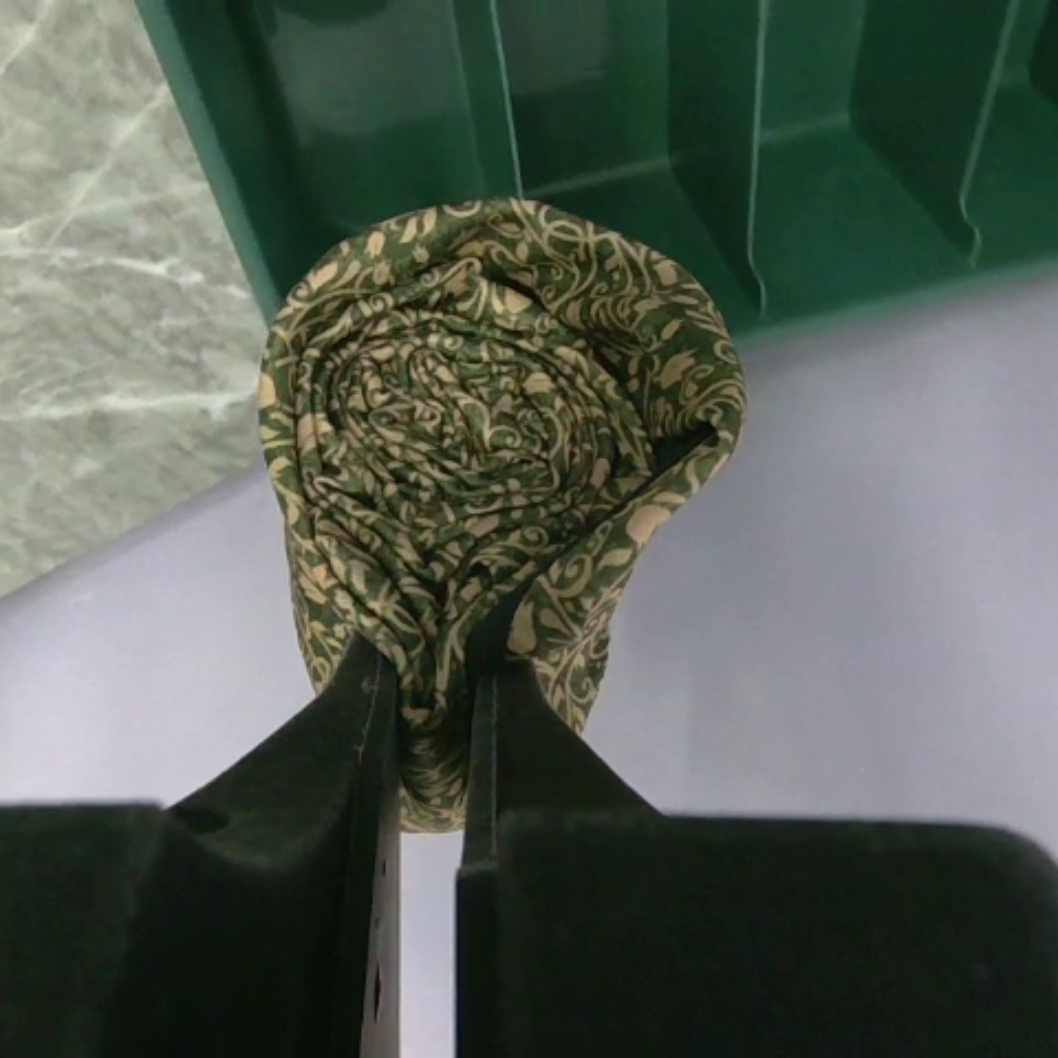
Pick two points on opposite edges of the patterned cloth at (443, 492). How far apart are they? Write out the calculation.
Real size ~ 5.9 cm
Edge pixels: (258, 393), (621, 587)
Size in the image = sqrt((621 - 258)**2 + (587 - 393)**2) = 412 px
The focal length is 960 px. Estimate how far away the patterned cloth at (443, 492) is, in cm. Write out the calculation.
Depth = focal length * real size / size in the image = 960 * 5.9 / 412 = 13.7 cm
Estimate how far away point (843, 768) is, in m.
0.233
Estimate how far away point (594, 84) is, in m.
0.279
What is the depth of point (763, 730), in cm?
24.7
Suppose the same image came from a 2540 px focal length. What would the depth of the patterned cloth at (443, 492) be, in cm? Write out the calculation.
Depth = focal length * real size / size in the image = 2540 * 5.9 / 412 = 36.4 cm
